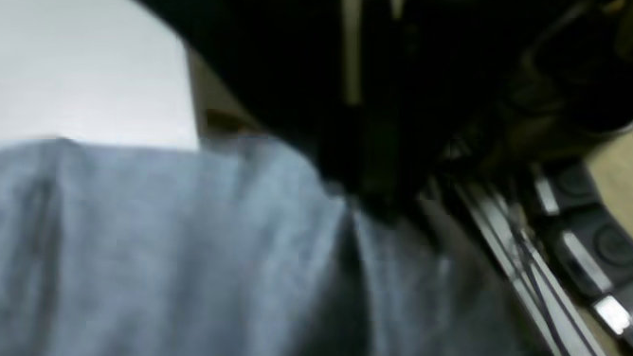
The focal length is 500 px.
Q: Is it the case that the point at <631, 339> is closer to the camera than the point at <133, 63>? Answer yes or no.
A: No
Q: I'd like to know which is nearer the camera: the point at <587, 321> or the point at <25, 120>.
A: The point at <25, 120>
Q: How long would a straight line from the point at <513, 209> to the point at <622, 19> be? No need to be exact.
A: 364 mm
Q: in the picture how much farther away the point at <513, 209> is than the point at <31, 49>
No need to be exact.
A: 576 mm
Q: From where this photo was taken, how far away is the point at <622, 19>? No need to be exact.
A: 766 mm
